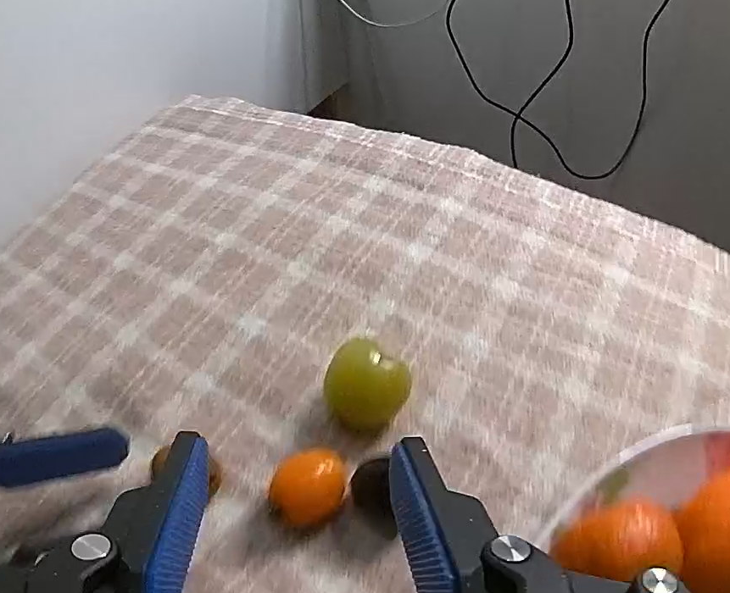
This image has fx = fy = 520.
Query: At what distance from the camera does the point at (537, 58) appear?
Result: 48.5 centimeters
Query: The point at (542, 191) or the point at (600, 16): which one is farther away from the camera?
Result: the point at (600, 16)
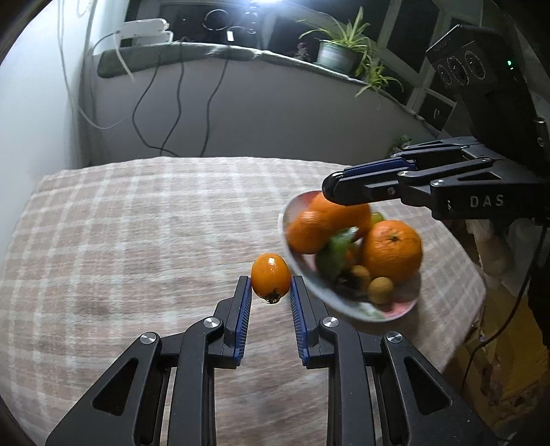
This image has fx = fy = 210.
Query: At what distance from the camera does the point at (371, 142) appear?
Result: 77.1 centimeters
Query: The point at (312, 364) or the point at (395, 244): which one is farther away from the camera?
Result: the point at (395, 244)
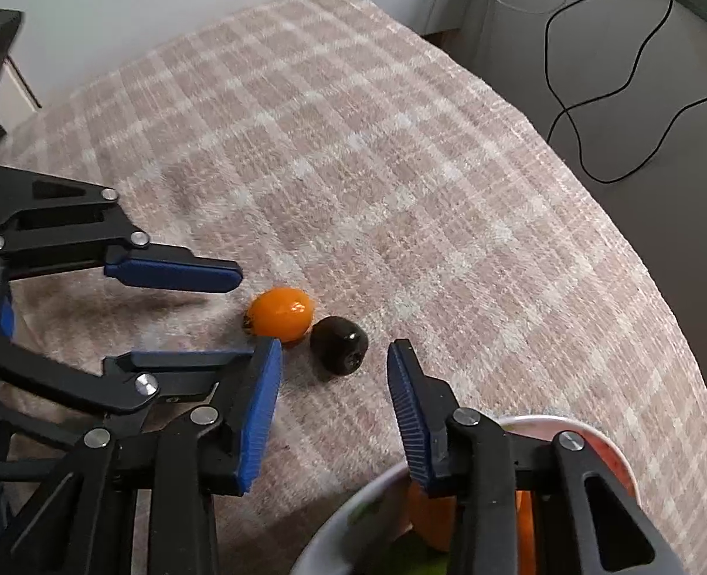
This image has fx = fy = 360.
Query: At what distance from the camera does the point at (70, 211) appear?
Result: 11.1 centimeters
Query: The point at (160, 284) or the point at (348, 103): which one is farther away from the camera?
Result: the point at (348, 103)
